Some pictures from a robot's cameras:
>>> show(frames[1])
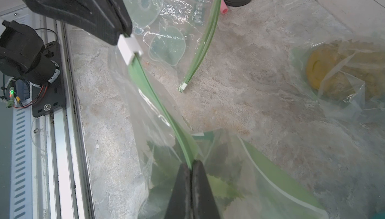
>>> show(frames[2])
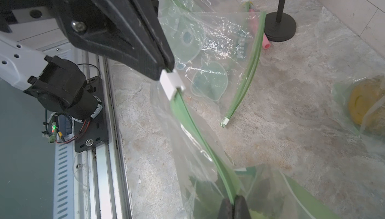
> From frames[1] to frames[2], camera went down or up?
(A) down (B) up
B
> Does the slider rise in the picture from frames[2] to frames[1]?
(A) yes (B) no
A
